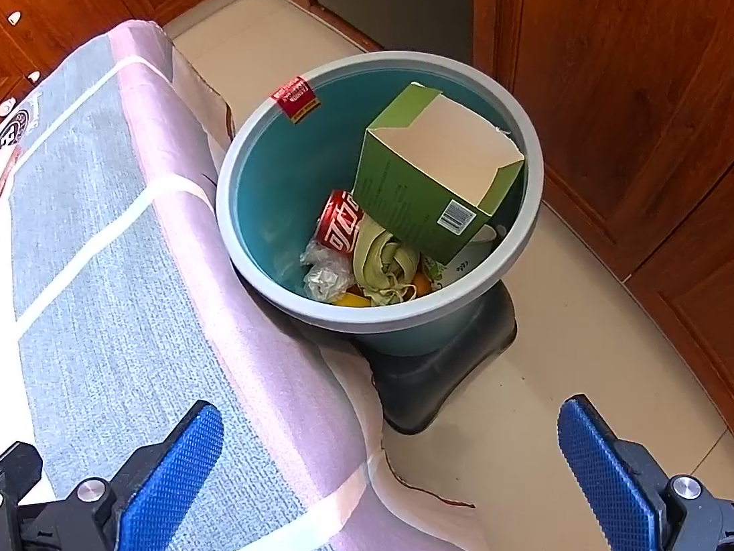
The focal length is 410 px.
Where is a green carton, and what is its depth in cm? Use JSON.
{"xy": [435, 171], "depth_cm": 24.1}
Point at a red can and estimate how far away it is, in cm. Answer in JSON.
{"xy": [338, 220], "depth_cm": 36.0}
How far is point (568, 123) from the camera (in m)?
0.457
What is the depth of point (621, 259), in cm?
52.8
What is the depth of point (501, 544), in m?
0.530
